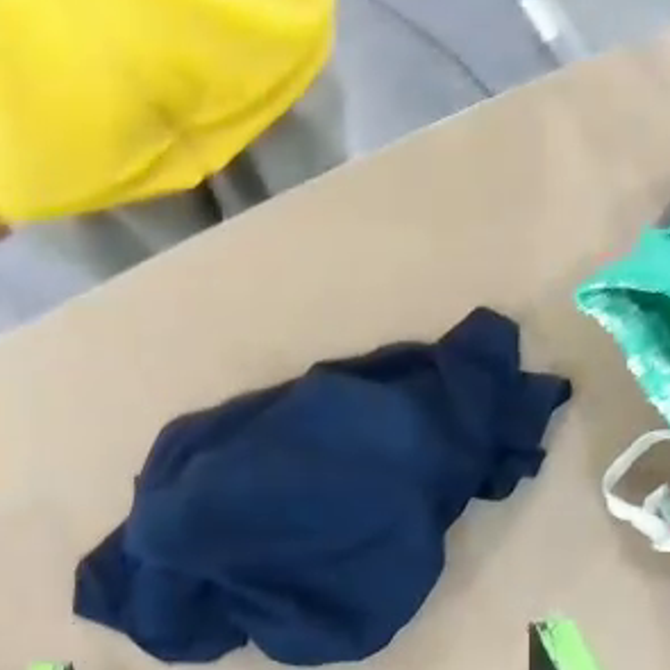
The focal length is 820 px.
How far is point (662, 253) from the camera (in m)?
0.373
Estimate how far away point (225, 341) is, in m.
0.560
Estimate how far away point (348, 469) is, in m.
0.451
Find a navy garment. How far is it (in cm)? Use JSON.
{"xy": [294, 507], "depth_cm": 44.6}
